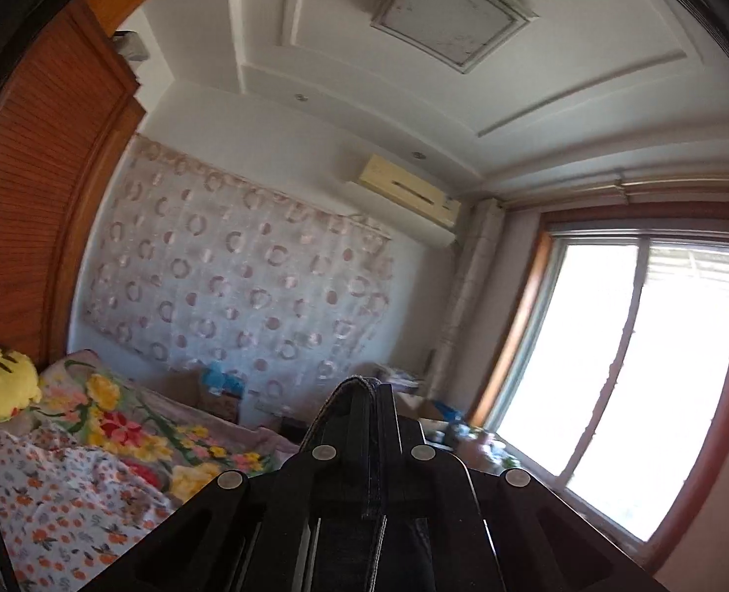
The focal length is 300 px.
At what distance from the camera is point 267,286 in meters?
1.935

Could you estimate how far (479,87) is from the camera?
4.348 feet

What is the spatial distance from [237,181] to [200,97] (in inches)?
31.98

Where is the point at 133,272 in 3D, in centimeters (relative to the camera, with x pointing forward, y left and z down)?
(165.0, 156.2, -18.8)

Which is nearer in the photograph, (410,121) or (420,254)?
(410,121)

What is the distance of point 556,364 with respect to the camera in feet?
4.556

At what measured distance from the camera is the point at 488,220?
1.997 metres

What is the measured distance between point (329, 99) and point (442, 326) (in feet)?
6.005

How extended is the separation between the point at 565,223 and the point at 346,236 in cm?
144.5

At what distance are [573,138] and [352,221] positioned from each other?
1553 millimetres

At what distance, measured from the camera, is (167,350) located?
5.770ft

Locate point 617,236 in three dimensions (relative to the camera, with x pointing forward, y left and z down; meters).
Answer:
(1.247, -1.392, -0.359)

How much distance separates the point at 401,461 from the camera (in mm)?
75

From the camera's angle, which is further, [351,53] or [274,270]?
[274,270]

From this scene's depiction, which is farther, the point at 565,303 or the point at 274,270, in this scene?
the point at 274,270

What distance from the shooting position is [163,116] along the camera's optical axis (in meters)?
1.584

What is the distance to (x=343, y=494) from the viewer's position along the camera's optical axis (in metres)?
0.064
